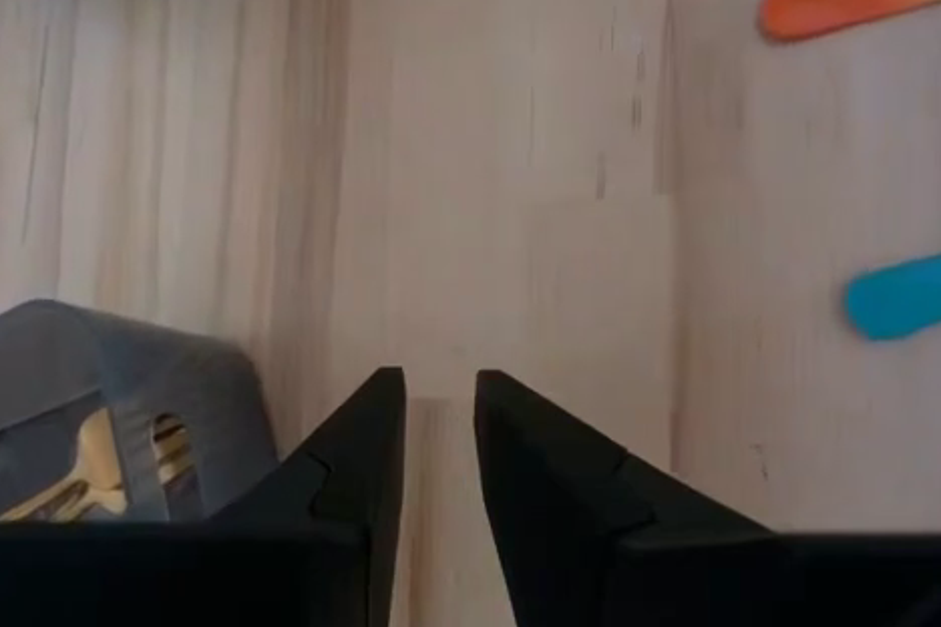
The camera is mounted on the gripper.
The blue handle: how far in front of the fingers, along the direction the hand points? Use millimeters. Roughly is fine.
62 millimetres
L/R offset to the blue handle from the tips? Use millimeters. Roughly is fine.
124 millimetres to the right
